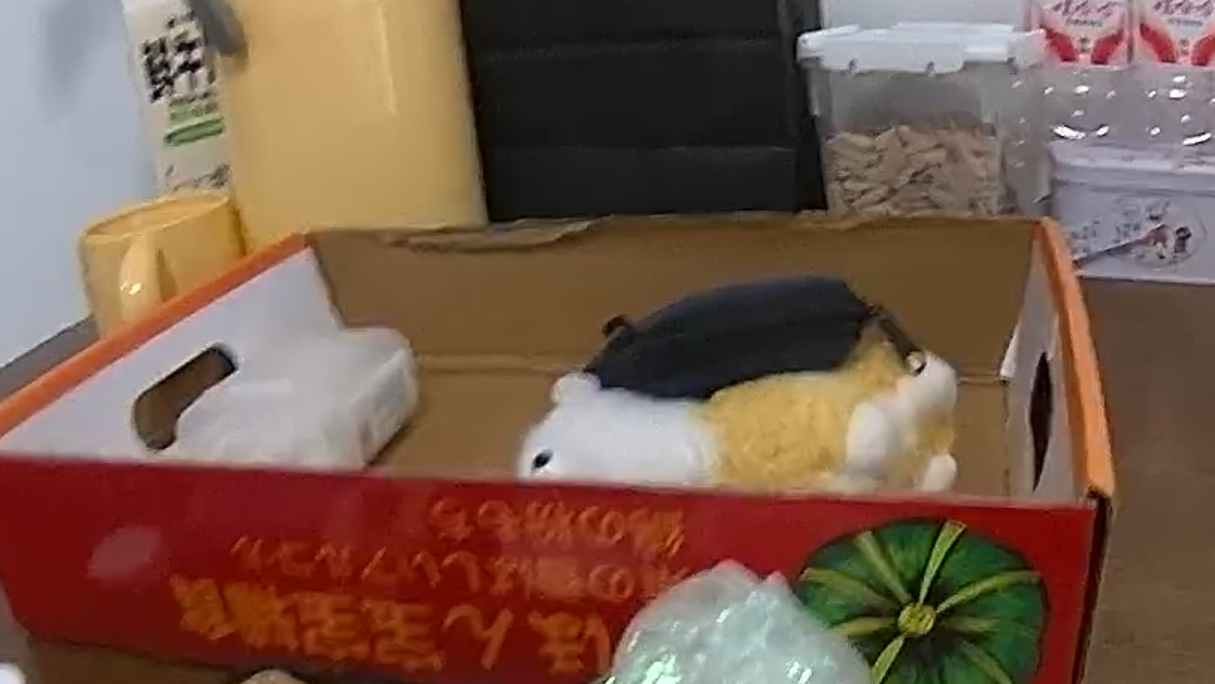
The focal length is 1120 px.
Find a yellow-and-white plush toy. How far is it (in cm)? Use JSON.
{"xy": [869, 423], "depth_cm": 28.6}
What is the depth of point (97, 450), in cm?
35.8
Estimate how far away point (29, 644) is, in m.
0.33
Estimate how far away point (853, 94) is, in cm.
56.3
